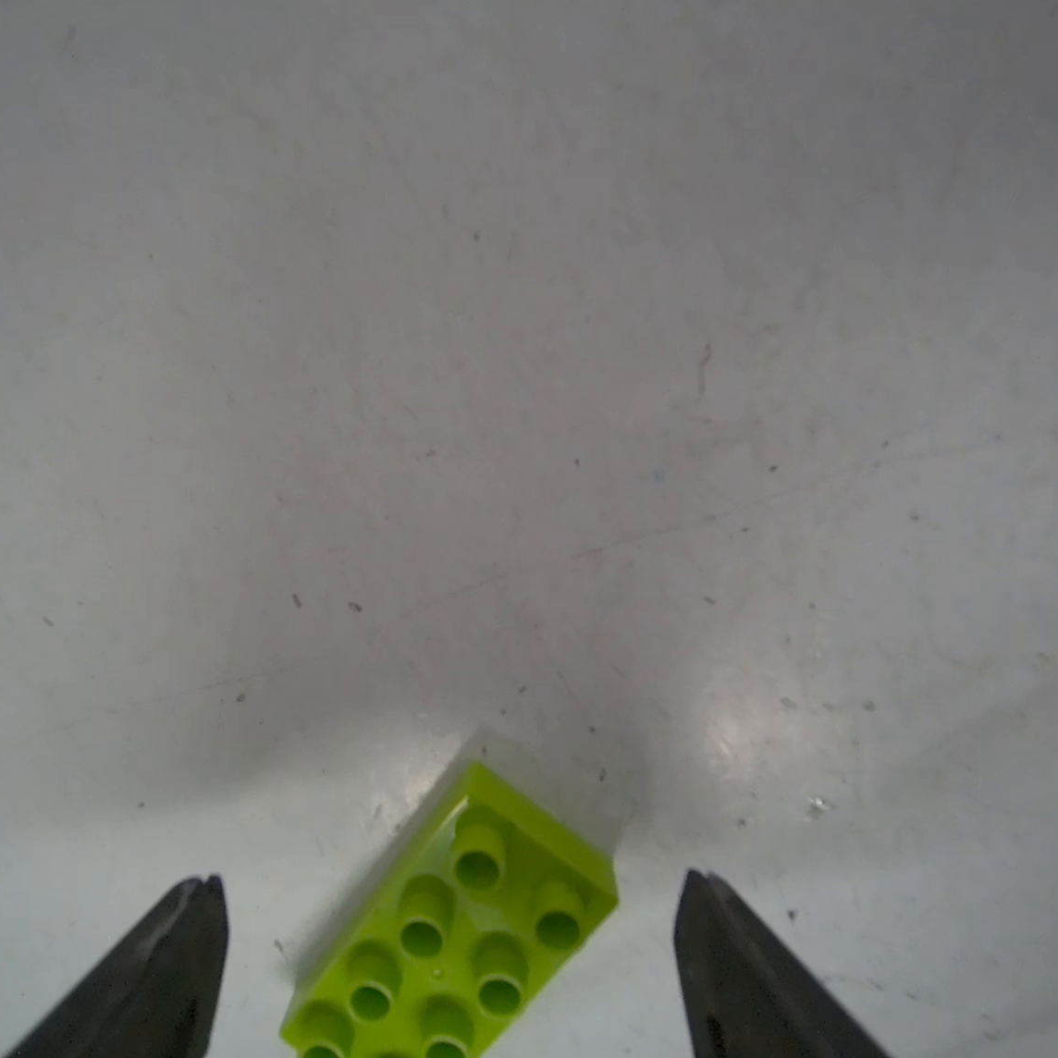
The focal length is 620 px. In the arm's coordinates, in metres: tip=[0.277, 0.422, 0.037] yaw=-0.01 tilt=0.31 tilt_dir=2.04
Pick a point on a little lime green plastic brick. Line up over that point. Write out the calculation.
Little lime green plastic brick: pixel (498, 891)
Going straight down, the gripper lands at: (468, 877)
Offset right in the image: about 0.005 m
Offset up in the image: about -0.005 m
Image right, in the arm's axes = (cos(yaw), sin(yaw)) = (cos(-0.01), sin(-0.01)) = (1.000, -0.010)
Image up, in the arm's axes = (-sin(yaw), cos(yaw)) = (0.010, 1.000)
Move = offset right * image right + offset up * image up = 0.005 * (1.000, -0.010) + (-0.005) * (0.010, 1.000) = (0.005, -0.005) m
Goal = tip + move = (0.277, 0.422) + (0.005, -0.005) = (0.282, 0.417) m
Distance to move = sqrt(0.005^2 + (-0.005)^2) = 0.007 m
Lined up already (within 0.02 m)? 0.007 < 0.02, so yes
